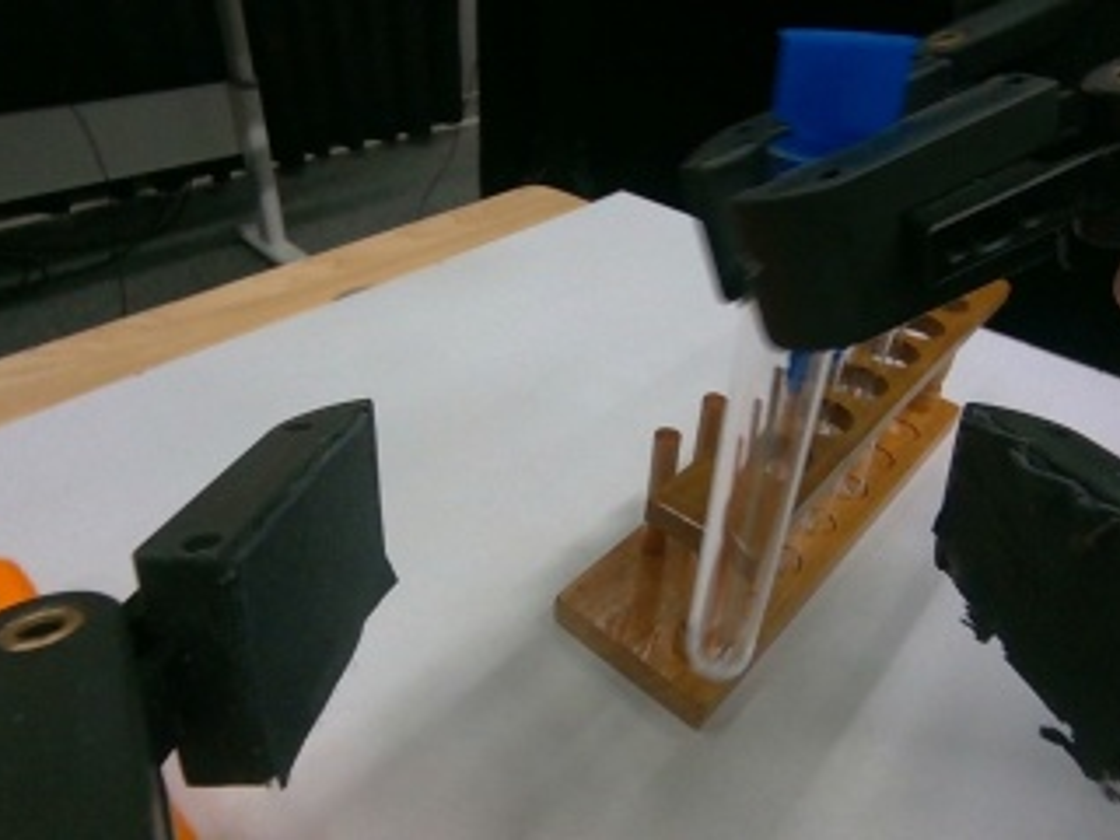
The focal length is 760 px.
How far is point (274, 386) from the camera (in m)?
0.395
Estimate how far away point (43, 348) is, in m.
0.439
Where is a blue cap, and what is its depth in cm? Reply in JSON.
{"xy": [841, 68], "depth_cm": 9.3}
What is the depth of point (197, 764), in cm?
7.8
